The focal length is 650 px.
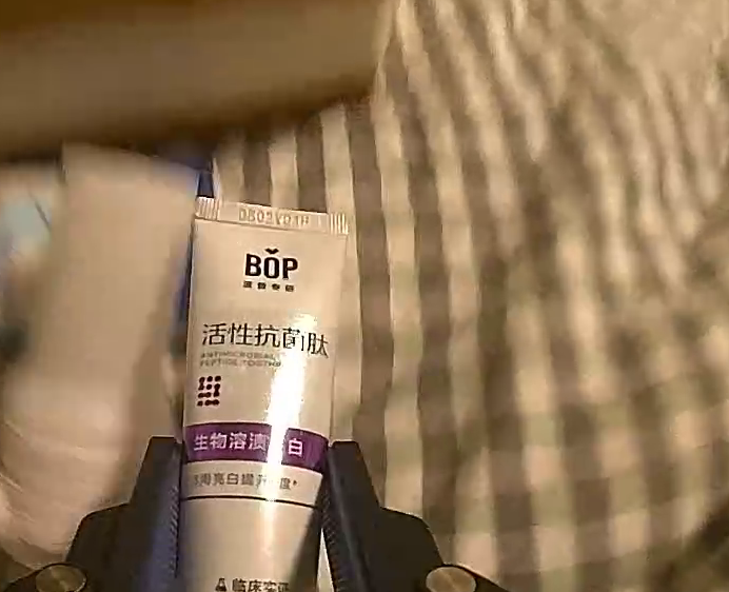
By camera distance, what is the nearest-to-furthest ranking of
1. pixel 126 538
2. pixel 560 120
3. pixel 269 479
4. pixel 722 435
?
pixel 126 538
pixel 269 479
pixel 722 435
pixel 560 120

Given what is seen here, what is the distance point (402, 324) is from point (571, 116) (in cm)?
10.1

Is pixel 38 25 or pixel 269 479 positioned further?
pixel 38 25

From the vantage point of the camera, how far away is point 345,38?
209mm

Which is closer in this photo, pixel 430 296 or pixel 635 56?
pixel 430 296

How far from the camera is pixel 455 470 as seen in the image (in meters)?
0.157

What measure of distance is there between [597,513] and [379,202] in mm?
119

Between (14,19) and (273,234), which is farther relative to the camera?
(14,19)

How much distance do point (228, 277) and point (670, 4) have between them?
0.282 meters

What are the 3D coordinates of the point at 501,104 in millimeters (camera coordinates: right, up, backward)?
(53, 70, -232)

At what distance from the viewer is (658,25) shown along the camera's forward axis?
10.31 inches

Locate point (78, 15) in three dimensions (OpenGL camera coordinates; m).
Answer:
(-0.078, 0.080, -0.158)

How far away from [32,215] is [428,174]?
129 millimetres

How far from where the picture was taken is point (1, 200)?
0.177 metres

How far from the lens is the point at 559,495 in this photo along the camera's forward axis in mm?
149

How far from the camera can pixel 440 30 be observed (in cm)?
25.6

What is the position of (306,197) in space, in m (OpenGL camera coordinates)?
(-0.019, 0.033, -0.215)

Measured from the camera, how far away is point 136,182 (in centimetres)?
15.4

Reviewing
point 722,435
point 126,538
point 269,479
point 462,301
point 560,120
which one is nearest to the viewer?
point 126,538

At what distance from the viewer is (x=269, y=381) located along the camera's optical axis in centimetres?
11.0

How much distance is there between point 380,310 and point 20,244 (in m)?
0.109

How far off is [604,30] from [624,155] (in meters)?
0.078

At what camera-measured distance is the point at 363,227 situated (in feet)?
0.686
